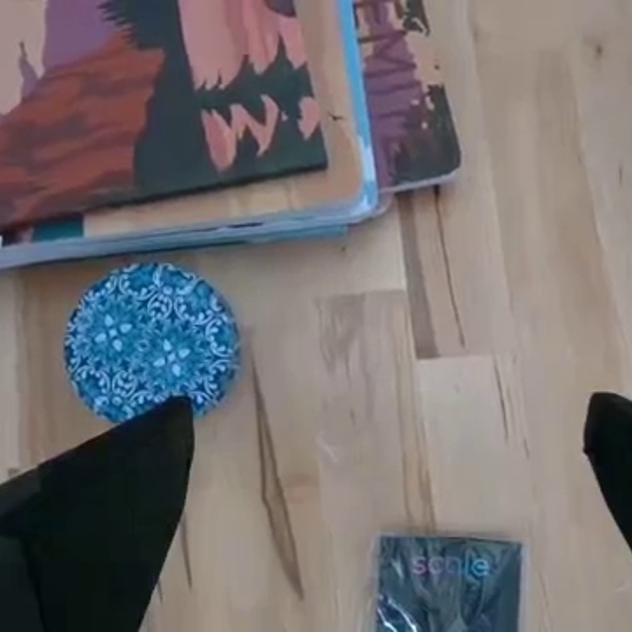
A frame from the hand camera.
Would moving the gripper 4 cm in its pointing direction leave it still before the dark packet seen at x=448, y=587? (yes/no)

yes

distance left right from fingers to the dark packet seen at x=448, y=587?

Best guess: 1.3 in right.

